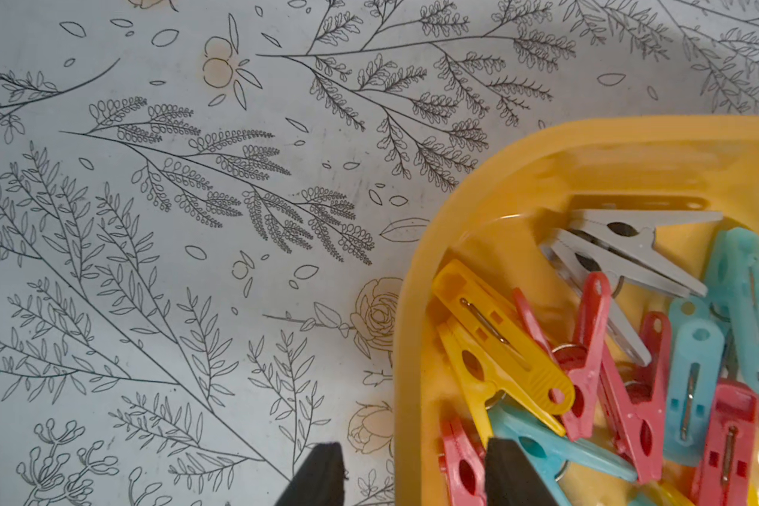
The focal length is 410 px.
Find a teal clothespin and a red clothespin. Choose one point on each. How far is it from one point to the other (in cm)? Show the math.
Teal clothespin: pixel (547, 449), depth ≈ 14.3 cm
Red clothespin: pixel (635, 407), depth ≈ 14.4 cm
Offset across the image ≈ 3.4 cm
Depth offset = 14.4 - 14.3 = 0.1 cm
Distance = √(offset across the image² + depth offset²) = √(3.4² + 0.1²) = 3.4 cm
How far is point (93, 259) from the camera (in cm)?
14.4
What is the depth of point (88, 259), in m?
0.144
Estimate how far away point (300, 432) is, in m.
0.149
